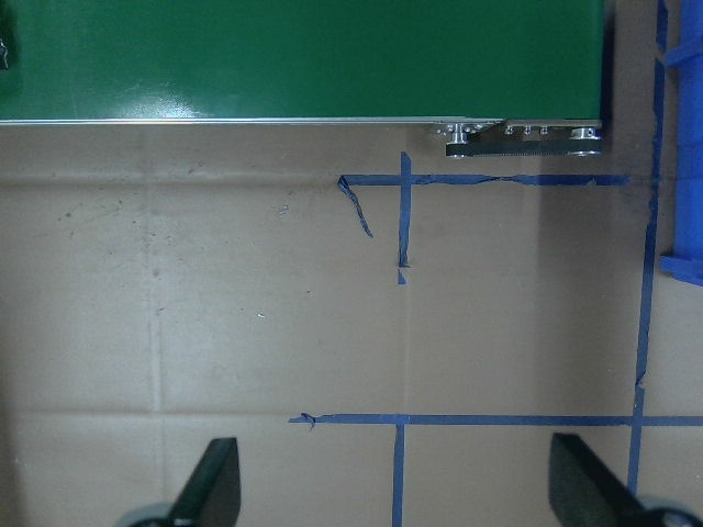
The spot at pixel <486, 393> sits 50.9 cm from the camera.
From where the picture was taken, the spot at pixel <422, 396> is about 51.0 cm away.
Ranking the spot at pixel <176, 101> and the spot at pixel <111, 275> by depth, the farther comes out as the spot at pixel <111, 275>.
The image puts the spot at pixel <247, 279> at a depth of 50.0 cm.
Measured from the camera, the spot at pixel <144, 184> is 49.1 cm away.
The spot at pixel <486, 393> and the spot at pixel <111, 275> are 38.9 cm apart.
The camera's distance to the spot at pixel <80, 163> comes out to 49.0 cm.
